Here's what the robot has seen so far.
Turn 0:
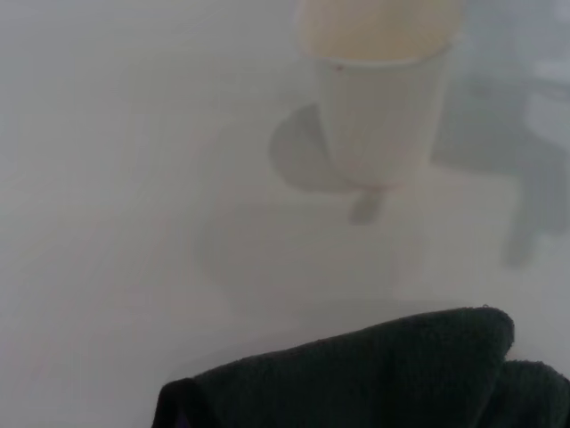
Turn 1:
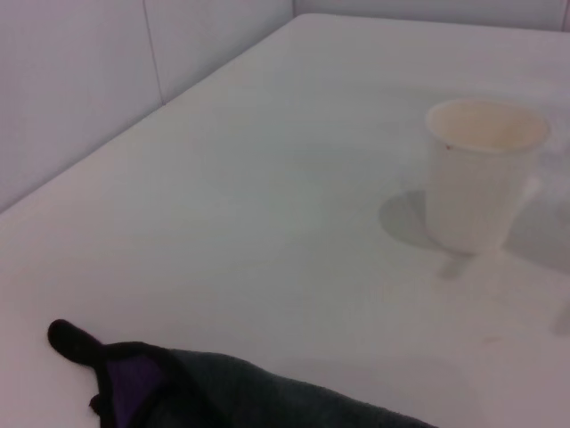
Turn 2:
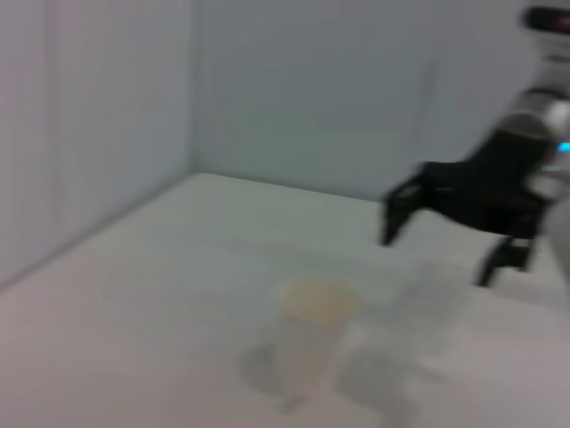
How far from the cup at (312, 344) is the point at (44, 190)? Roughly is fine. 36 cm
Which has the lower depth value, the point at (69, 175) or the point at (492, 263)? the point at (492, 263)
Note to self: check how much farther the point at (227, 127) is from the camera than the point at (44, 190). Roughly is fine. 34 cm
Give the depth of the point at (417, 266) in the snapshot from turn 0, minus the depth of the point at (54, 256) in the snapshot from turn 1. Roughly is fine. -12 cm
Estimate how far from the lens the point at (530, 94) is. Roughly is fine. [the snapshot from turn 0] 31 cm
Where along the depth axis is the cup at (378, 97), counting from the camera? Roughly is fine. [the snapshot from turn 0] 22 cm
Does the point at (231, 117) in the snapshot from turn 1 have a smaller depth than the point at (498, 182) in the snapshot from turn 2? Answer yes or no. no
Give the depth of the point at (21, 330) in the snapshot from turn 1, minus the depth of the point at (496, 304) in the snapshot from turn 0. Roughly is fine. 8 cm
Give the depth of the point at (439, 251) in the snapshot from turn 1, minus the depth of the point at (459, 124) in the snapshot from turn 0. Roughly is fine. 6 cm
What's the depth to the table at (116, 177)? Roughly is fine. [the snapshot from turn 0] 30 cm
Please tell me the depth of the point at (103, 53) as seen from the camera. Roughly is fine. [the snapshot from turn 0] 38 cm
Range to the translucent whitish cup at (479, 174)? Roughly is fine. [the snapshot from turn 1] 32 cm
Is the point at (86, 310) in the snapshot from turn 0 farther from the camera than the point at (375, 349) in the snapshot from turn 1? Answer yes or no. no
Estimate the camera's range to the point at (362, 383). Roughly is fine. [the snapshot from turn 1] 27 cm
